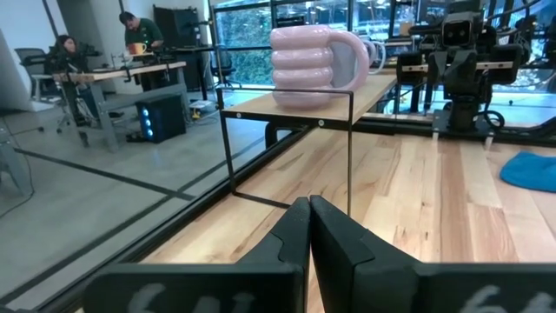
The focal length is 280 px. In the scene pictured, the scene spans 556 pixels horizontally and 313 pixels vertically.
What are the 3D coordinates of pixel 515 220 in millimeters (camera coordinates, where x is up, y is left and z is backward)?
(-82, -318, -377)

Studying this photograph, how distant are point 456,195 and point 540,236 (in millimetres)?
114

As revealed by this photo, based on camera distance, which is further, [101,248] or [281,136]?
[101,248]

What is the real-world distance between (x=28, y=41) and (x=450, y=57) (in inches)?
201.93

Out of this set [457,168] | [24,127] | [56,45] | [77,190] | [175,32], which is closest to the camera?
[457,168]

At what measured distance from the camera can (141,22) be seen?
10.823ft

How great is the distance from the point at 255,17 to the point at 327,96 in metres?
4.41

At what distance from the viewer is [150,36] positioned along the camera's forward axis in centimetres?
339.4

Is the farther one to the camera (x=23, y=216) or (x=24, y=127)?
(x=24, y=127)

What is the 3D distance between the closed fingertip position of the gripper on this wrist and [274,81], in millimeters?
313

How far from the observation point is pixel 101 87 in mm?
2943

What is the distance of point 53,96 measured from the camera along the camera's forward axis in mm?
3566

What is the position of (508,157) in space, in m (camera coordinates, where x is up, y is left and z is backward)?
(0.004, -0.452, -0.553)

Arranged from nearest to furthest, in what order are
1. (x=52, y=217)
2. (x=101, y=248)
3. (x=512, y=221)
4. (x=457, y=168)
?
(x=512, y=221) < (x=457, y=168) < (x=101, y=248) < (x=52, y=217)

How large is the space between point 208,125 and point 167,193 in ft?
6.02

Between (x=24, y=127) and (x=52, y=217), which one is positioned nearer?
(x=52, y=217)

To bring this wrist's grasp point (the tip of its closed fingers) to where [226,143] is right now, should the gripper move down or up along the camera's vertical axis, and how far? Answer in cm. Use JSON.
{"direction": "up", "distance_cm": 4.5}

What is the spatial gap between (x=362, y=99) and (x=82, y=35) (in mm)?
4605

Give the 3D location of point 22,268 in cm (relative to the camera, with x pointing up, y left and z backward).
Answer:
(-60.7, 144.8, -156.3)

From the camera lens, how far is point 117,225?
6.166ft

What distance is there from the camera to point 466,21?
47.5 cm

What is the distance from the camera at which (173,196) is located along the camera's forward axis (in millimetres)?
2194

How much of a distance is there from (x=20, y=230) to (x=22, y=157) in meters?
1.78

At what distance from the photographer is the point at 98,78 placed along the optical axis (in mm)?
2806

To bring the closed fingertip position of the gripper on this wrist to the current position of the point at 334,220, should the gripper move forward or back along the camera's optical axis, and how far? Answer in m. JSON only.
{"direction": "back", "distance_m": 0.027}

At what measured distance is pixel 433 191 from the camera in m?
0.46

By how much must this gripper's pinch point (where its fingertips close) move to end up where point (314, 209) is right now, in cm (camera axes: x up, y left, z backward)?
(0.3, -0.1, 1.8)
